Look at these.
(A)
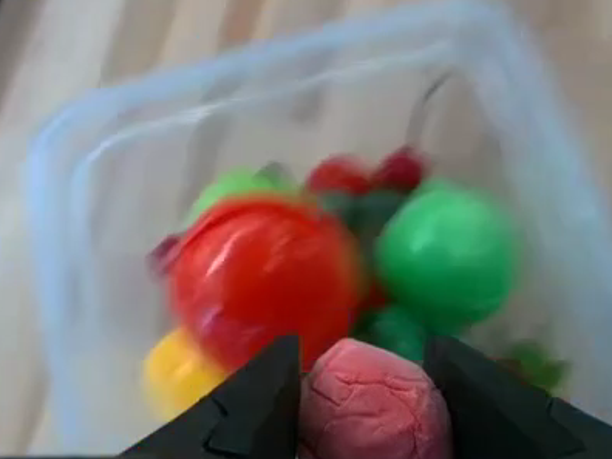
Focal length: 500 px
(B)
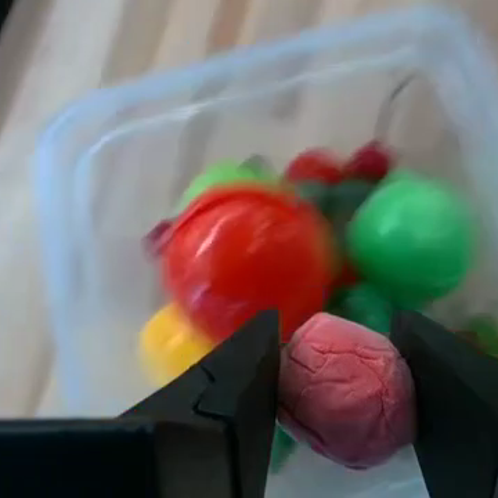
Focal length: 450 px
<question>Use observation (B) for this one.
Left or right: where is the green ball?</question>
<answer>Right.</answer>
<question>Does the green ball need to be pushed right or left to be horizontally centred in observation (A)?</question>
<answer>Left.</answer>
